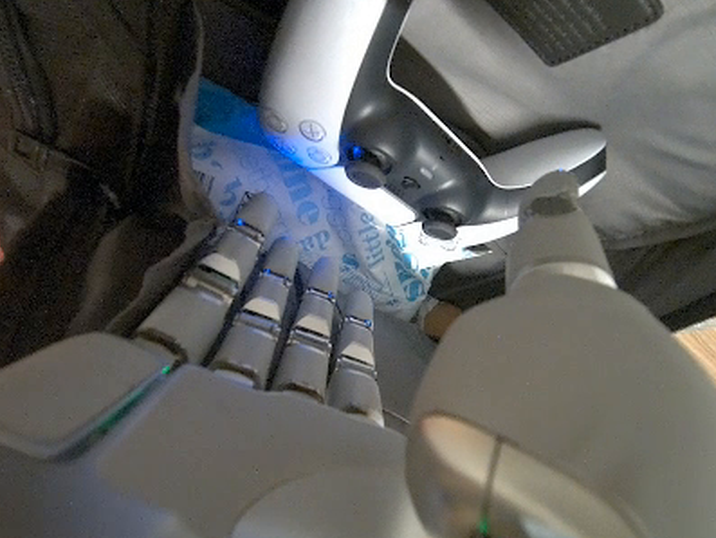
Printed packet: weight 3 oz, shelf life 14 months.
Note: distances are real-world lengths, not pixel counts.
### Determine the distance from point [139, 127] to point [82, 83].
The distance is about 0.9 inches.

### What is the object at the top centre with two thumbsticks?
a white and black game controller

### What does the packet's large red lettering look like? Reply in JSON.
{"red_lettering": false, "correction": "the large lettering on the packet is blue"}

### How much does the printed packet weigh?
3 oz

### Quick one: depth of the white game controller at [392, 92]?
It's 6.1 inches away.

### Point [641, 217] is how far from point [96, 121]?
Close to 10.2 inches.

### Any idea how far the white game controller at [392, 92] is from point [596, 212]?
About 5.5 inches, straight-line.

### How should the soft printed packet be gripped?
gently, without squeezing hard

